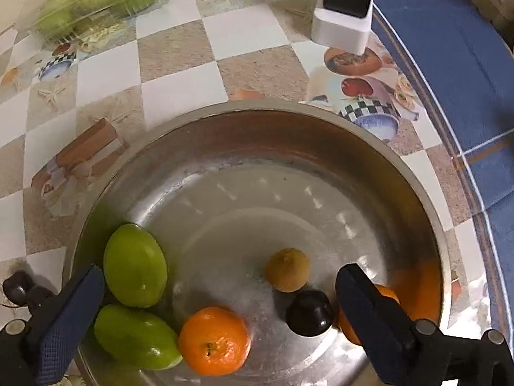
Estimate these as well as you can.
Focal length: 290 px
Input: Which way does the large green fruit located at (133, 336) slide in the picture if it's pulled toward the dark round fruit located at (309, 315), left or right?
Output: Right.
Input: If the picture were rotated 270 degrees clockwise, would the brown fruit located at (288, 268) appear below or above the large green fruit located at (133, 336)?
Output: Above.
